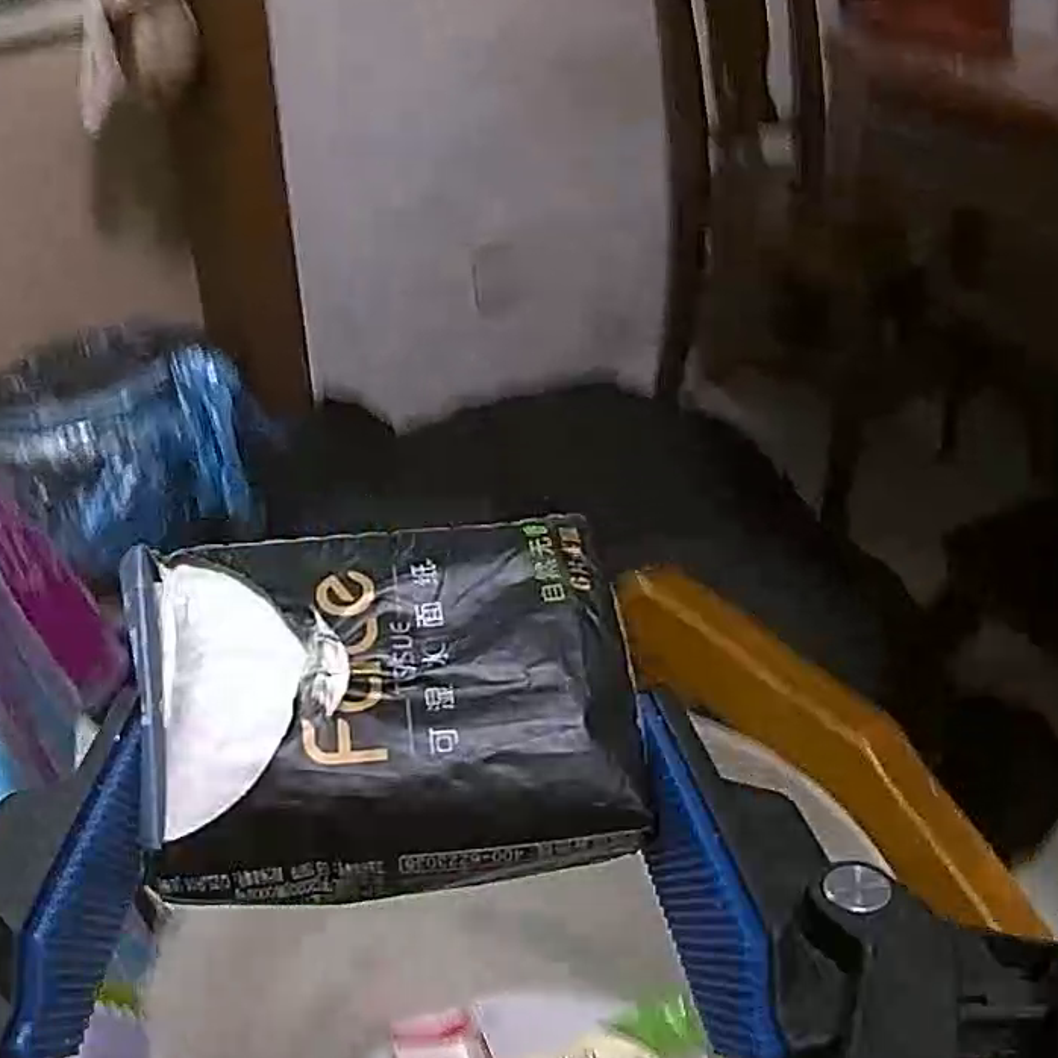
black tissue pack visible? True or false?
true
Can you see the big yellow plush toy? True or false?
false
